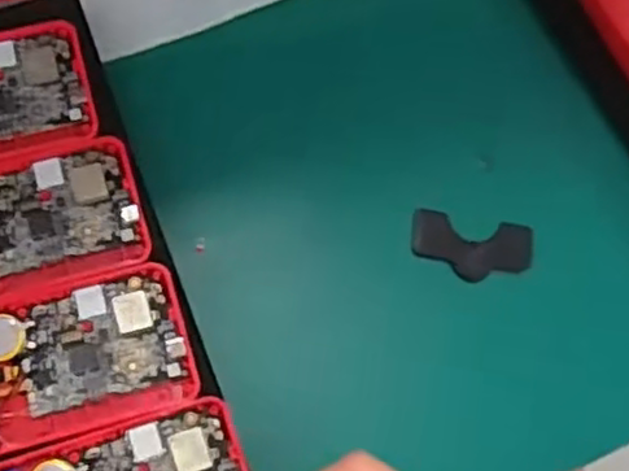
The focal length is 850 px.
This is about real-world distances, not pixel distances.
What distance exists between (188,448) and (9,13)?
22.2 centimetres

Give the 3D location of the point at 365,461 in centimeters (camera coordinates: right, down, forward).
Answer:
(1.6, 8.0, 31.2)

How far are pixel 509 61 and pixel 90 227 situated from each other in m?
0.23

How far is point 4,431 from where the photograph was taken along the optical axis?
335 millimetres

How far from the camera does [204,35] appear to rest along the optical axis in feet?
1.39

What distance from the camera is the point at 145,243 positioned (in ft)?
1.21

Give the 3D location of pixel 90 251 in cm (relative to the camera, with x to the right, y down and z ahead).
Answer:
(-9.9, 0.7, 36.5)

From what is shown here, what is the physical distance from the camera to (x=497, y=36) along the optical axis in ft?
1.46

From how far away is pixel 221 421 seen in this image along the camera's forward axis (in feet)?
1.16

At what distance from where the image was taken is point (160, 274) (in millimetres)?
366

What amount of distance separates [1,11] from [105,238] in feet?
0.42

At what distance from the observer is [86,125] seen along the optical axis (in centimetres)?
38.0

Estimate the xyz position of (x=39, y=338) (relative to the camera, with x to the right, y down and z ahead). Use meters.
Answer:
(-0.117, 0.044, 0.351)

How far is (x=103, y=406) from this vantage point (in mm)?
348

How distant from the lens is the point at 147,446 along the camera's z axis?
1.134 feet
